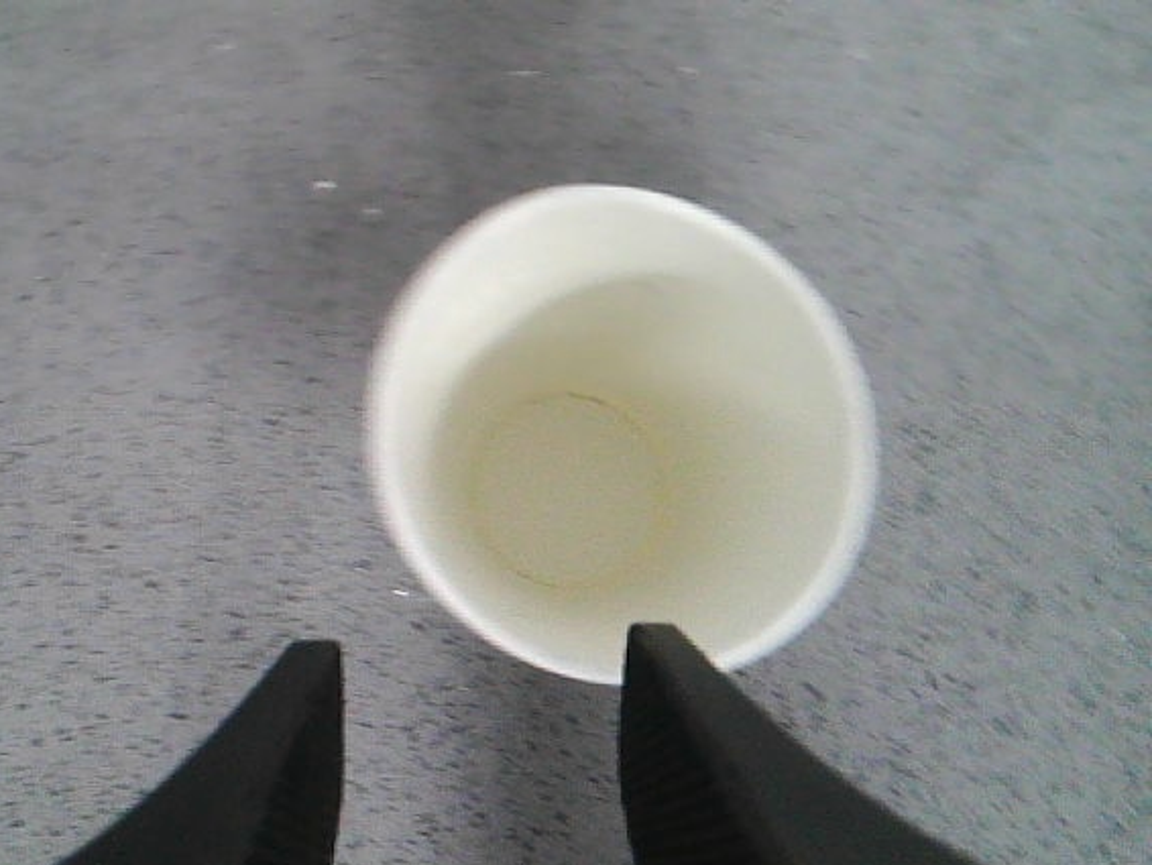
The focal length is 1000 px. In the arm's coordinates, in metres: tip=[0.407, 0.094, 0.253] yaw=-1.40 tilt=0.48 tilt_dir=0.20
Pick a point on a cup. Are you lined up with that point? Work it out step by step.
Cup: pixel (619, 432)
Going straight down, the gripper lands at: (477, 646)
Gap right in the picture ≈ 0.045 m
Gap up in the picture ≈ 0.053 m
Picture right, in the arm's axes = (cos(yaw), sin(yaw)) = (cos(-1.40), sin(-1.40)) = (0.170, -0.985)
Picture up, in the arm's axes = (-sin(yaw), cos(yaw)) = (0.985, 0.170)
Move = gap right * picture right + gap up * picture up = 0.045 * (0.170, -0.985) + 0.053 * (0.985, 0.170) = (0.060, -0.035) m
Target = tip + move = (0.407, 0.094) + (0.060, -0.035) = (0.467, 0.059) m
Distance to move = sqrt(0.060^2 + (-0.035)^2) = 0.069 m
Lined up (within 0.02 m)? 0.069 >= 0.02, so no
